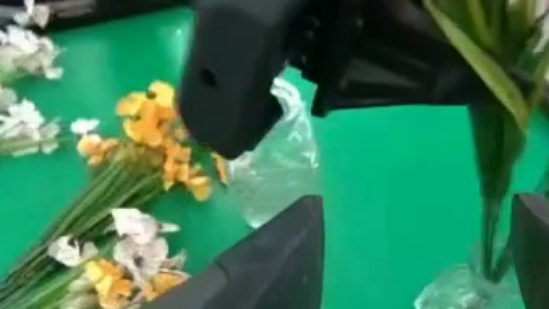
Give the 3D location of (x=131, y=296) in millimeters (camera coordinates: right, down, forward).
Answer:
(-93, 95, 375)

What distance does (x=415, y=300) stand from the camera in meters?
0.395

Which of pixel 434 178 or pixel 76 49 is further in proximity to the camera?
pixel 76 49

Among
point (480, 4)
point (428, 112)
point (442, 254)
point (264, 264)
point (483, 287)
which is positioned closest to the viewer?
point (264, 264)

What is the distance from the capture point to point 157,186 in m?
0.459

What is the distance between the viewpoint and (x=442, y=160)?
480 millimetres

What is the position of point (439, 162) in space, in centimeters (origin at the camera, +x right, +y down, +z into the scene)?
(15.8, 0.8, 48.0)

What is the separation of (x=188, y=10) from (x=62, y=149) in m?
0.218

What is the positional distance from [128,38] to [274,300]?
1.836 ft

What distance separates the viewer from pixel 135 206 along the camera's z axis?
451 millimetres

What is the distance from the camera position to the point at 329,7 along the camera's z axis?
167 mm

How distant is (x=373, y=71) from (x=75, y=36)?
1.566ft

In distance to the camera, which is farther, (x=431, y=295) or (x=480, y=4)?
(x=431, y=295)

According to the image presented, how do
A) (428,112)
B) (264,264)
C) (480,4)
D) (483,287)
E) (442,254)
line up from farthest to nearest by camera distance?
(428,112) > (442,254) > (483,287) > (480,4) > (264,264)

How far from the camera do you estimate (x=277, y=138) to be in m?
0.373

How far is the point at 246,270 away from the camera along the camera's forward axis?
7.4cm

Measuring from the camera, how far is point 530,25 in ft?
0.536

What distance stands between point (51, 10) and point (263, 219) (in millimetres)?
343

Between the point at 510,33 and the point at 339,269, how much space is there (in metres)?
0.287

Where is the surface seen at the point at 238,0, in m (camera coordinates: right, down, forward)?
(-0.009, -0.041, 0.142)

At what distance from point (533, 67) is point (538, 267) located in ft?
0.386

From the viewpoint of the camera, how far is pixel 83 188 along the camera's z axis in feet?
1.547

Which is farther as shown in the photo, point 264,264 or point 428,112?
point 428,112
